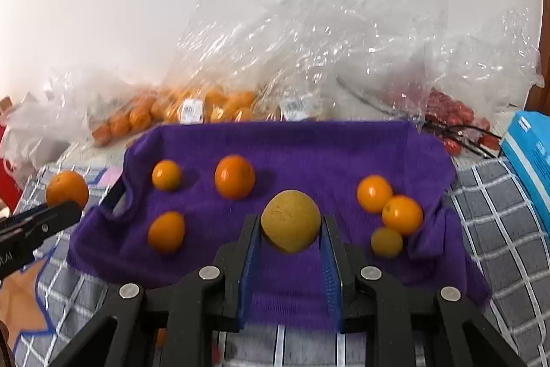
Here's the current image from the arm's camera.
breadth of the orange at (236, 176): 4 cm
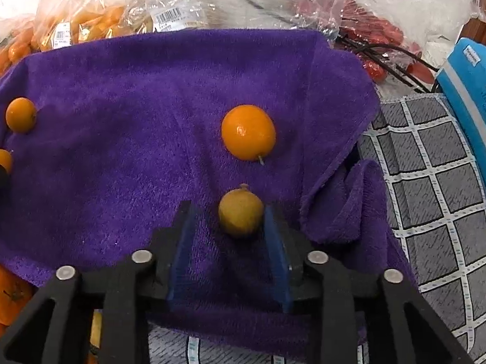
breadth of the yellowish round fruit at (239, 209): 2 cm
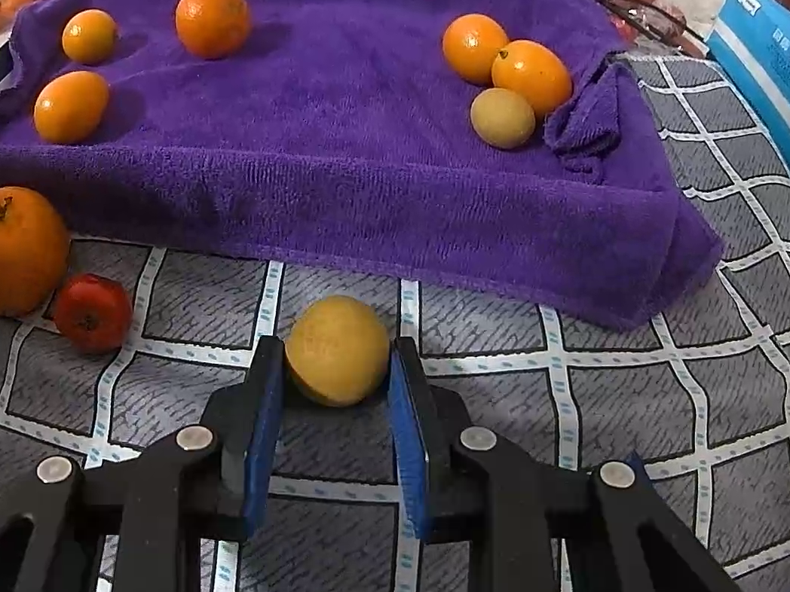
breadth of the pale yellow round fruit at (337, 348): 3 cm
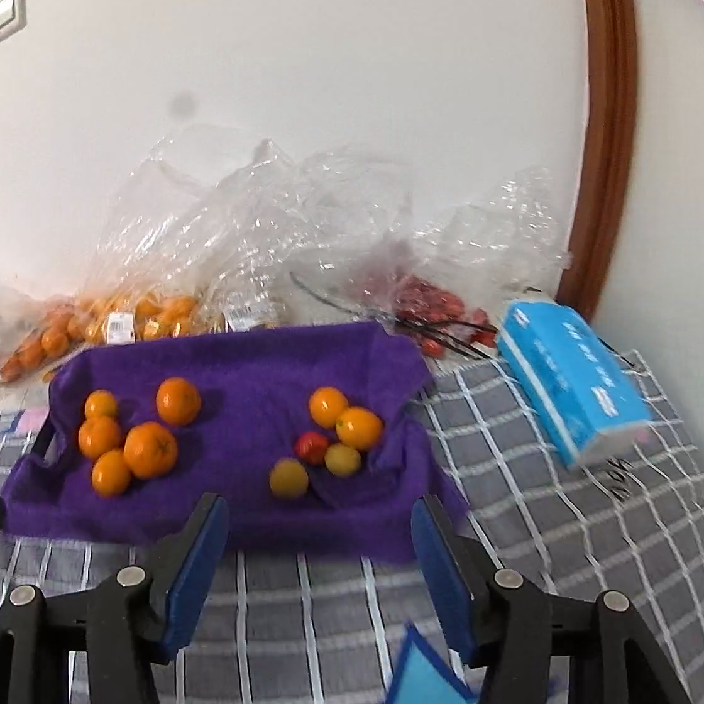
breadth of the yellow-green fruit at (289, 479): 3 cm
